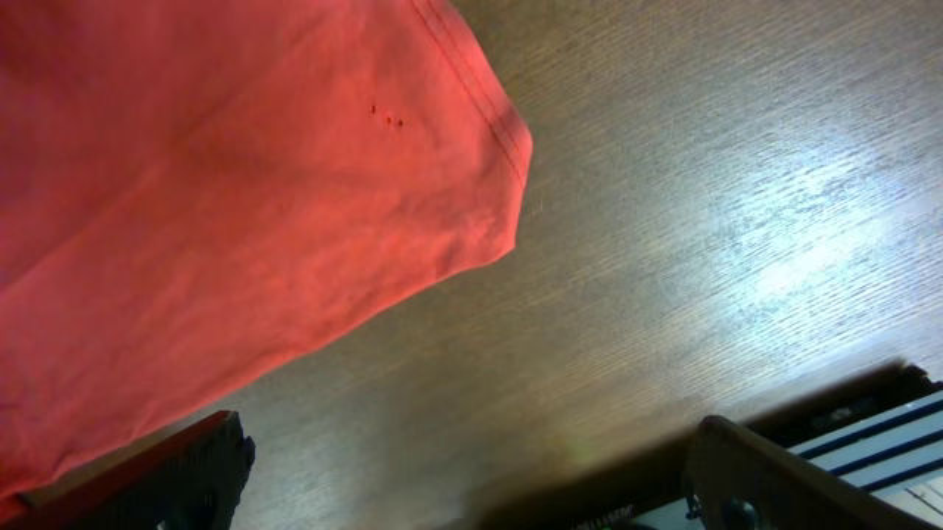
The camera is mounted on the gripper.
lateral/vertical alignment correction for the red cloth at (x=267, y=149)
In mm, please. Answer in a sentence.
Answer:
The lateral and vertical move bringing the gripper in line with the red cloth at (x=267, y=149) is 99mm to the left and 25mm up.
How far ahead of your fingertips is the red cloth at (x=267, y=149), counting only the way the gripper faces in mm? Answer in a sentence.
Answer:
The axial distance from the jaws to the red cloth at (x=267, y=149) is 164mm.
